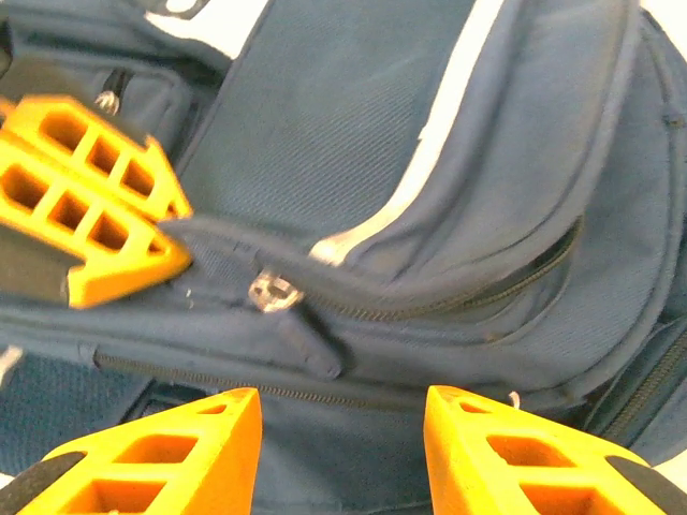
Prompt: Is pixel (136,430) nearer to the camera than pixel (161,319), or the other way round?
A. pixel (161,319)
B. pixel (136,430)
Response: B

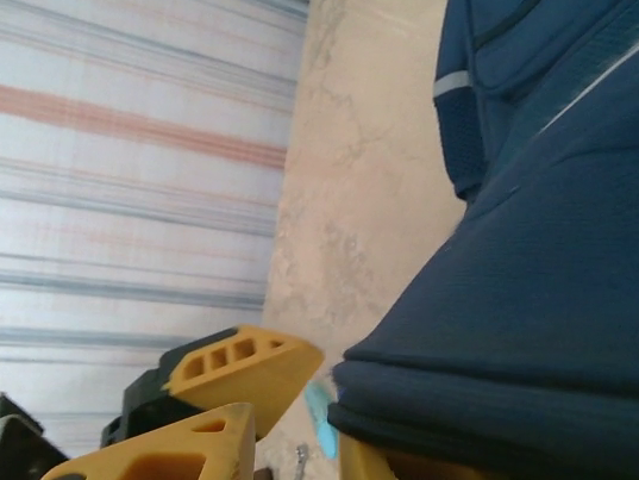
Prompt: Is pixel (490,5) nearer to the camera than pixel (433,199), or the other way round?
A. pixel (433,199)
B. pixel (490,5)
Response: B

